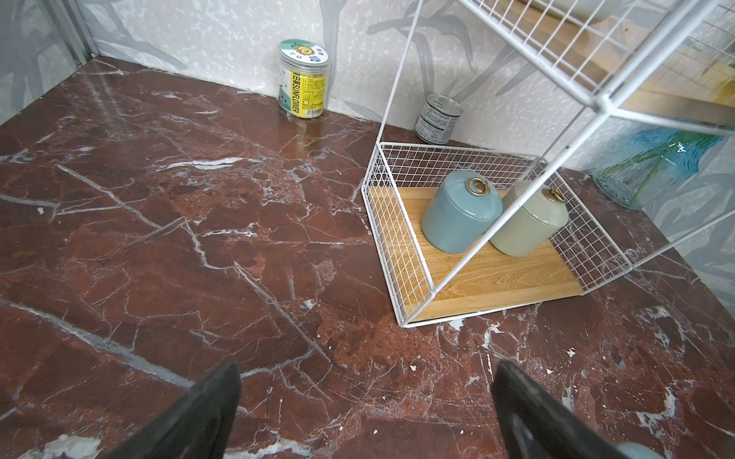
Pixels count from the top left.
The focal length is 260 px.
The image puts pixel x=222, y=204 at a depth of 31 centimeters.
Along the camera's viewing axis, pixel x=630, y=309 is 40 centimeters out.
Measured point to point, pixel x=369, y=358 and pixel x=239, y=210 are 22 centimeters apart.
